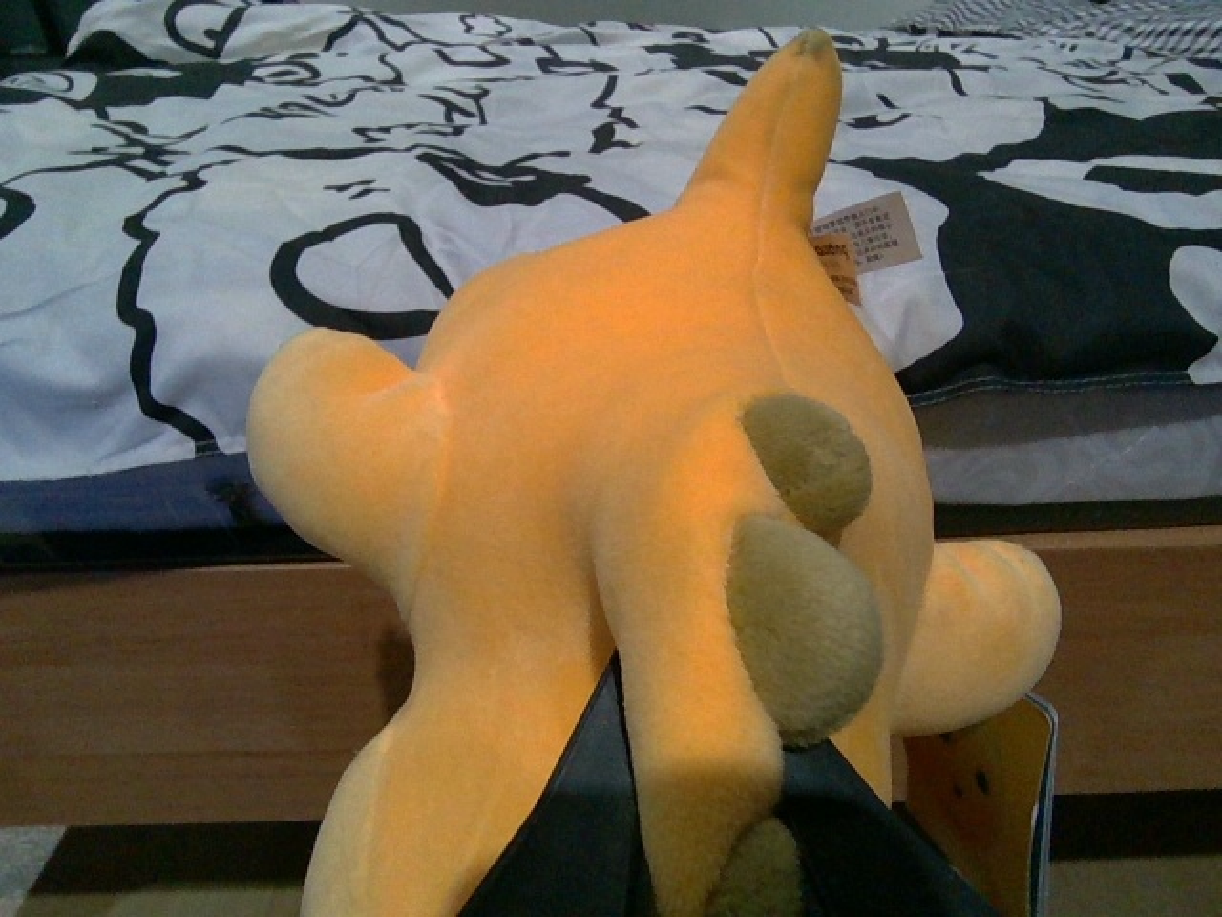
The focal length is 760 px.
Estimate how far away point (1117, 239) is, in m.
0.288
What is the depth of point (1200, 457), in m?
0.303
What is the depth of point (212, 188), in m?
0.312
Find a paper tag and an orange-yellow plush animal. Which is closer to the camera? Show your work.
Paper tag: at (881, 230), depth ≈ 27.9 cm
Orange-yellow plush animal: at (659, 390), depth ≈ 12.2 cm
Compare the depths: 12.2 < 27.9
Closer: orange-yellow plush animal
